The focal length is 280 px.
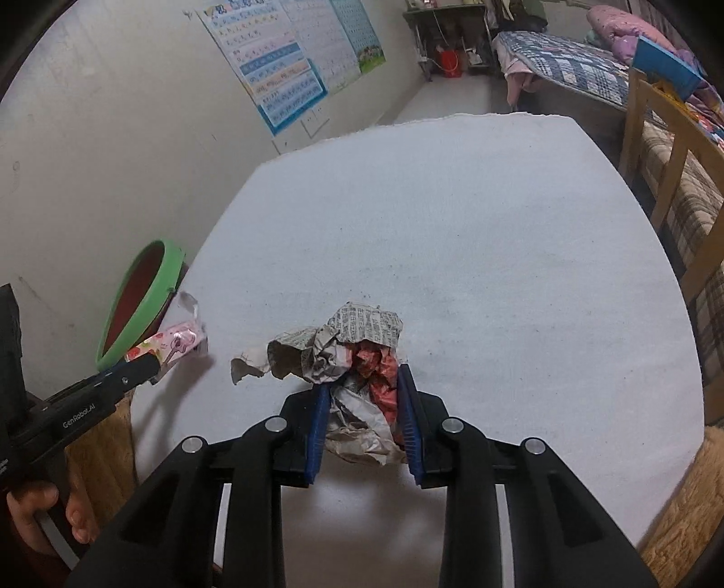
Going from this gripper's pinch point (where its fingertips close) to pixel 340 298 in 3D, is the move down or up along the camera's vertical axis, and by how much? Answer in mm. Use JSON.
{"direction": "up", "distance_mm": 42}

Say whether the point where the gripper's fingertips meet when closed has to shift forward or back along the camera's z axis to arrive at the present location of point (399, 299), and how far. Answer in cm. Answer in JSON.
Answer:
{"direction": "forward", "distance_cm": 7.2}

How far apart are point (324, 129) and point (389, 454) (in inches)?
46.44

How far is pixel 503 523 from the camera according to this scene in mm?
107

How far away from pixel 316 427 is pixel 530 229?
214 mm

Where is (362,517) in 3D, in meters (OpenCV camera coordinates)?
(0.000, 0.123, 0.128)

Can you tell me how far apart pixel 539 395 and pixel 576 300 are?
0.244ft

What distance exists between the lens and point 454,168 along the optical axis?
26.4 cm

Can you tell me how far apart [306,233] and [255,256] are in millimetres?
66

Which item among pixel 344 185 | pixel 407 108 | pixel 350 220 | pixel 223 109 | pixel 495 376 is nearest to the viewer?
pixel 495 376

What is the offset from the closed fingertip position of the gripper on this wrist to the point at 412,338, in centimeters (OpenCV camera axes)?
(3.2, -1.5, 5.2)

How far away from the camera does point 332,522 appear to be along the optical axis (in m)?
0.130

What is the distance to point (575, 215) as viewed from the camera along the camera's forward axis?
182 mm

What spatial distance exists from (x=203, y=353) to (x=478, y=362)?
0.234m

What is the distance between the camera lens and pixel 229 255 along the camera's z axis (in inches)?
12.59

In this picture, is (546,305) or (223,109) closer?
(546,305)

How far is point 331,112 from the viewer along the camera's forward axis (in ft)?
3.201

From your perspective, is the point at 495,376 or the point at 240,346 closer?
the point at 495,376

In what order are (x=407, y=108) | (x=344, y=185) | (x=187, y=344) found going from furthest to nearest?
(x=407, y=108) > (x=344, y=185) > (x=187, y=344)

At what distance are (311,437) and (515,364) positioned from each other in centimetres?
12.9

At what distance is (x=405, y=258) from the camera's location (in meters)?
0.219

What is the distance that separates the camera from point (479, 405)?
0.469ft

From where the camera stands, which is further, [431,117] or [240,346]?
[431,117]

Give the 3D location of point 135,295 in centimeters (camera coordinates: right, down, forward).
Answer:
(-45.2, -2.1, 41.9)

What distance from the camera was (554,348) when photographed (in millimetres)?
142

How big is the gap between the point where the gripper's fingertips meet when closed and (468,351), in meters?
0.073

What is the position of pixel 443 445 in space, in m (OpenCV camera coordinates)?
(0.024, 0.041, 0.072)
